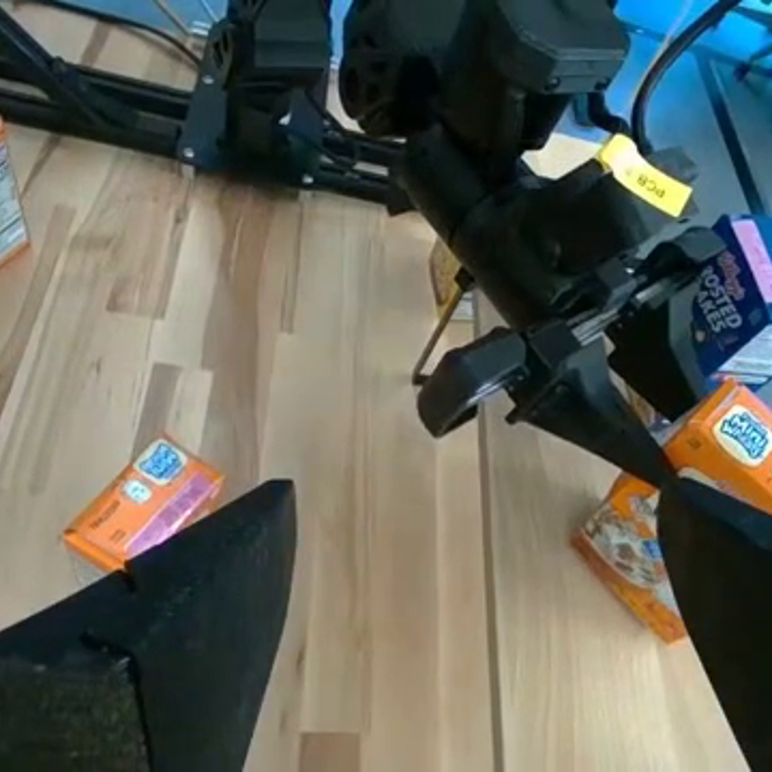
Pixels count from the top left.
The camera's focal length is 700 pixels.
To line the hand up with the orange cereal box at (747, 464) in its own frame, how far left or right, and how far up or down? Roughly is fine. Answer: Right: 12cm and down: 7cm.
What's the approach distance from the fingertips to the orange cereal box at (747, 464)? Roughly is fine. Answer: Around 15cm.
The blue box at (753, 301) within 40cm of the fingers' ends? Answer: Yes.
